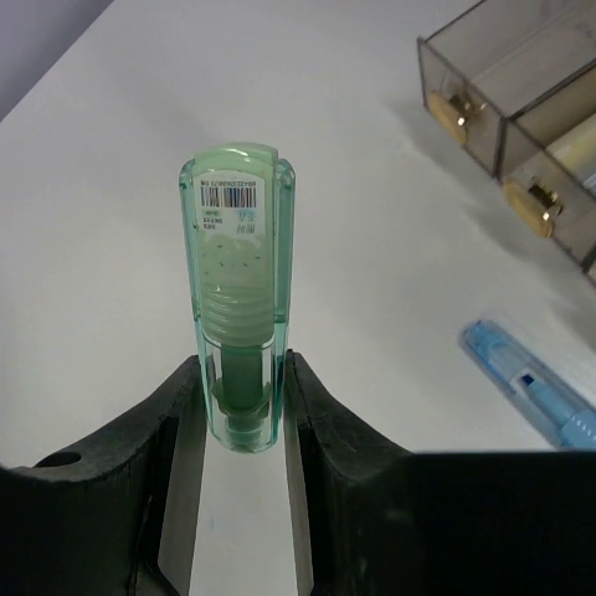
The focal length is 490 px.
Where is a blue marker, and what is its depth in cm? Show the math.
Position in the image: (568, 421)
Edges: (524, 414), (557, 376)
Span in pixels = sqrt((557 - 524)**2 + (414 - 376)**2) = 50 px
Real span ~ 2.7 cm
Distance from the camera = focal length * real span / span in pixels = 490 * 2.7 / 50 = 26.5 cm
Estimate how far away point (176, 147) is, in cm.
42.2
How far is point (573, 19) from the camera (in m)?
0.325
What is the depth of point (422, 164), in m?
0.338
